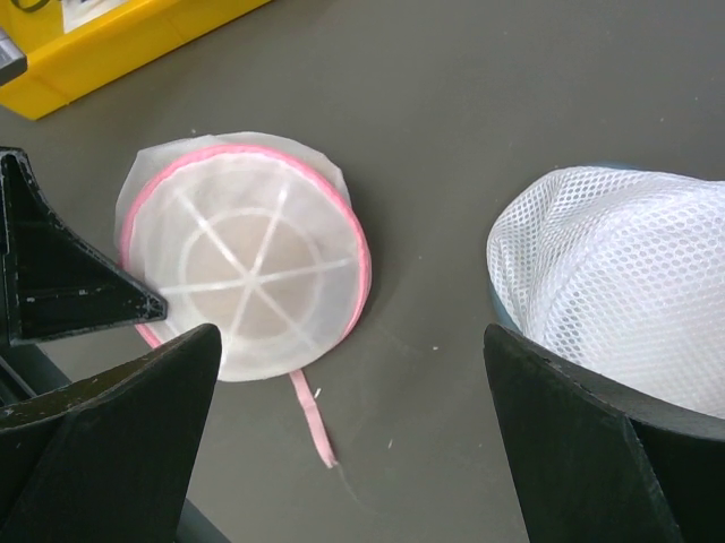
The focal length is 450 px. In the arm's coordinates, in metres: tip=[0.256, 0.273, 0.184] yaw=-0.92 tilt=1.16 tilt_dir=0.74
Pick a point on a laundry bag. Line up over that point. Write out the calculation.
Laundry bag: at (607, 255)
Going straight down, the gripper lands at: (399, 369)
Gap right in the image ≈ 0.110 m
Gap up in the image ≈ 0.046 m
Image right, in the arm's axes = (cos(yaw), sin(yaw)) = (cos(-0.92), sin(-0.92)) = (0.606, -0.796)
Image up, in the arm's axes = (-sin(yaw), cos(yaw)) = (0.796, 0.606)
Move = gap right × image right + gap up × image up = 0.110 × (0.606, -0.796) + 0.046 × (0.796, 0.606) = (0.103, -0.060) m
Target = tip + move = (0.256, 0.273) + (0.103, -0.060) = (0.359, 0.213) m
Length of the move = √(0.103² + (-0.060)²) = 0.119 m
Lined up before the move (within 0.02 m)? 0.119 ≥ 0.02, so no
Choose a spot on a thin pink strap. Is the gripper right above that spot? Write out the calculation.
Thin pink strap: at (306, 398)
Going straight down, the gripper lands at: (399, 369)
Gap right in the image ≈ -0.067 m
Gap up in the image ≈ -0.021 m
Image right, in the arm's axes = (cos(yaw), sin(yaw)) = (cos(-0.92), sin(-0.92)) = (0.606, -0.796)
Image up, in the arm's axes = (-sin(yaw), cos(yaw)) = (0.796, 0.606)
Move = gap right × image right + gap up × image up = -0.067 × (0.606, -0.796) + (-0.021) × (0.796, 0.606) = (-0.057, 0.041) m
Target = tip + move = (0.256, 0.273) + (-0.057, 0.041) = (0.199, 0.314) m
Length of the move = √((-0.057)² + 0.041²) = 0.070 m
Lined up (within 0.02 m)? 0.070 ≥ 0.02, so no
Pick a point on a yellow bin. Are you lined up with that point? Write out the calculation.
Yellow bin: at (74, 62)
Going straight down, the gripper lands at: (399, 369)
Gap right in the image ≈ -0.270 m
Gap up in the image ≈ 0.257 m
Image right, in the arm's axes = (cos(yaw), sin(yaw)) = (cos(-0.92), sin(-0.92)) = (0.606, -0.796)
Image up, in the arm's axes = (-sin(yaw), cos(yaw)) = (0.796, 0.606)
Move = gap right × image right + gap up × image up = -0.270 × (0.606, -0.796) + 0.257 × (0.796, 0.606) = (0.041, 0.371) m
Target = tip + move = (0.256, 0.273) + (0.041, 0.371) = (0.297, 0.644) m
Length of the move = √(0.041² + 0.371²) = 0.373 m
Lined up (within 0.02 m)? 0.373 ≥ 0.02, so no
